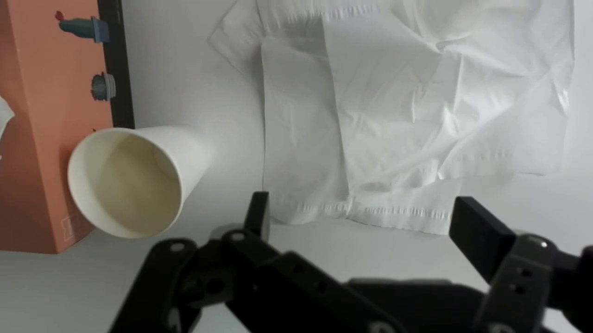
Relative to the camera, pixel (228, 16) sits at a depth of 31.4 cm.
Straight-line distance, pixel (444, 141) to pixel (228, 16): 23.5 cm.
The depth at pixel (337, 100) is 32.2 cm.
The estimated distance from pixel (423, 206) to pixel (337, 100) is 14.0 cm.
The direct distance between pixel (397, 134) and pixel (343, 122) works out to 5.3 cm.
